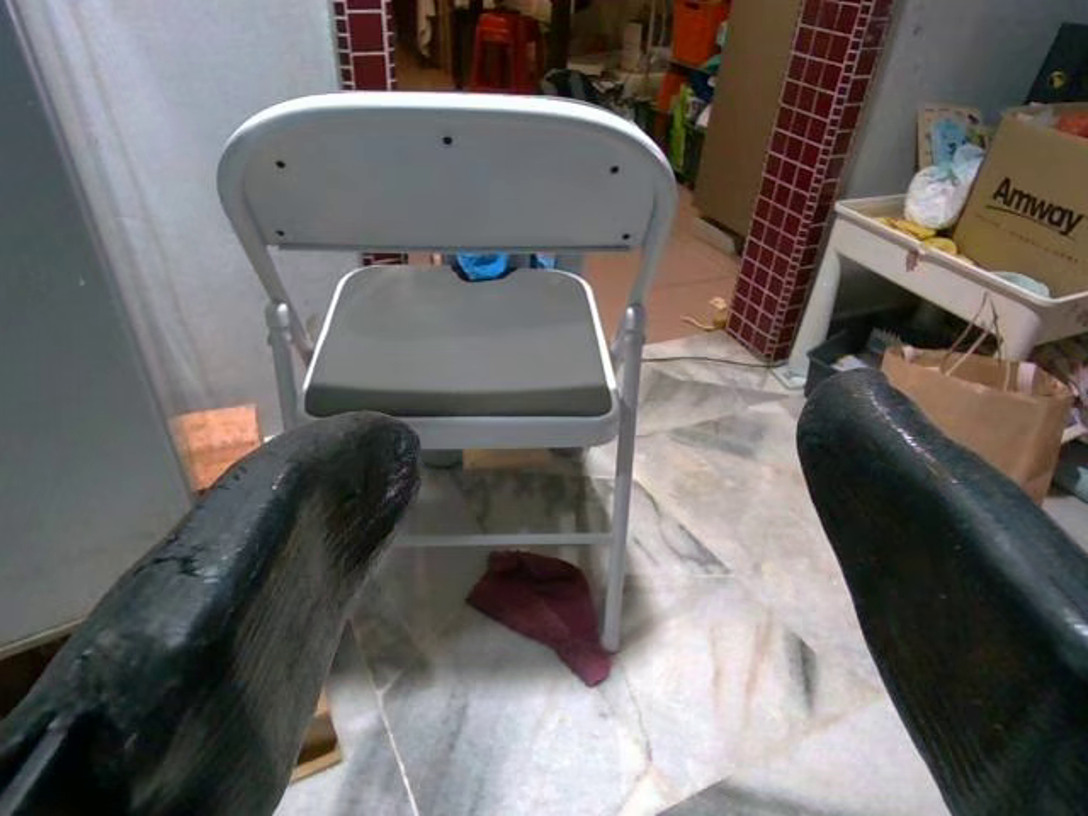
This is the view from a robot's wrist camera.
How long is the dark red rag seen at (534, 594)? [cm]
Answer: 21
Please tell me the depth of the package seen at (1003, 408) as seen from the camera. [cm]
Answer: 96
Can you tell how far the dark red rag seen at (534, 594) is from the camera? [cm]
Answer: 104
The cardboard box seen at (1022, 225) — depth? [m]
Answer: 1.22
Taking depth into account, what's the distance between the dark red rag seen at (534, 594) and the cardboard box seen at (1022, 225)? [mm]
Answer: 1076
